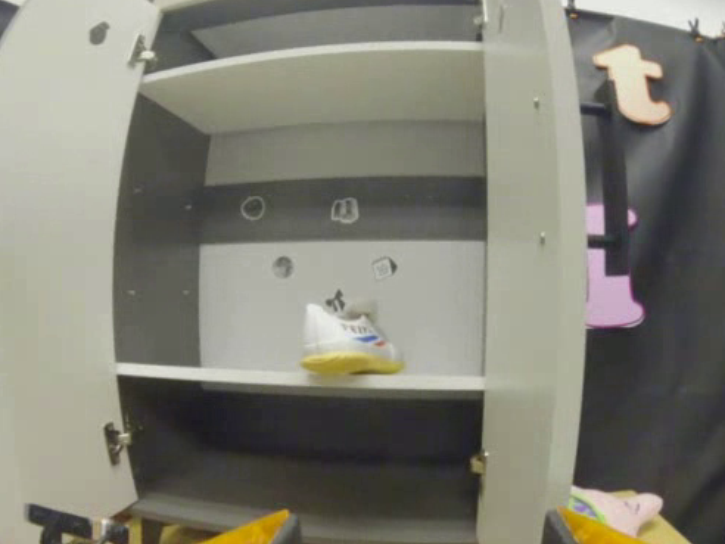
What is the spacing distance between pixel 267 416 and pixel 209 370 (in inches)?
10.77

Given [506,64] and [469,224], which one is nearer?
[506,64]

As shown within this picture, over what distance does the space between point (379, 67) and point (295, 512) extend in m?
0.665

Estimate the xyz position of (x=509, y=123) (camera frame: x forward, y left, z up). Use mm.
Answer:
(384, -123, 152)

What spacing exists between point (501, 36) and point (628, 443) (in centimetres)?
96.6

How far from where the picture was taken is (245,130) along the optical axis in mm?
851

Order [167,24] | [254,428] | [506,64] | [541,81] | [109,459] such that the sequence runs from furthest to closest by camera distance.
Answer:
[254,428]
[167,24]
[109,459]
[506,64]
[541,81]

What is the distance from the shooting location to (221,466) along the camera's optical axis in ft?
2.136

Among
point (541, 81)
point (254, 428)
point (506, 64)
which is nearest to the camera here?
point (541, 81)

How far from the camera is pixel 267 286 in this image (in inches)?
32.70

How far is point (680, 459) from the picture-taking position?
850 millimetres

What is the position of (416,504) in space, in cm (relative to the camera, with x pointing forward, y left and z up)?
(52.5, -6.2, -32.9)

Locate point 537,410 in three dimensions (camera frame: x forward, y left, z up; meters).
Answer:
(0.259, -0.105, -0.093)

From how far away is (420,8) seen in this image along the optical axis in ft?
2.123

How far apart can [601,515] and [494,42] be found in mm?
749

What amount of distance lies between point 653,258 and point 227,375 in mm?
923

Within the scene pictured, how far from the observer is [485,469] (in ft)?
1.414

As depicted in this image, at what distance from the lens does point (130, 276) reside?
61.5 centimetres

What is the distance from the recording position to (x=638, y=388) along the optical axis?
35.11 inches

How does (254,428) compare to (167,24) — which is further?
(254,428)

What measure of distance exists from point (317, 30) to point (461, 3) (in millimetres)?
247

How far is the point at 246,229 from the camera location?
0.846 m

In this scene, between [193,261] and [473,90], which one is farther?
[193,261]
